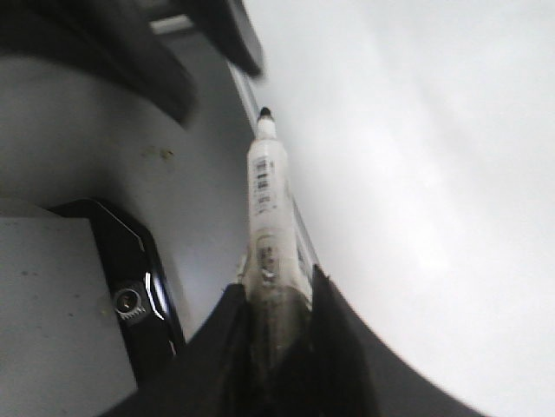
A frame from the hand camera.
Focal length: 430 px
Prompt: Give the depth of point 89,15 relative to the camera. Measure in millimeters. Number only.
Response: 121

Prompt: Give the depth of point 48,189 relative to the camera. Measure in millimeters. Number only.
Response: 1011

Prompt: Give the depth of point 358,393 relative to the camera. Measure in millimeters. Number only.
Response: 69

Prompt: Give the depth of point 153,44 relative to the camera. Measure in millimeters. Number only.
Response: 141

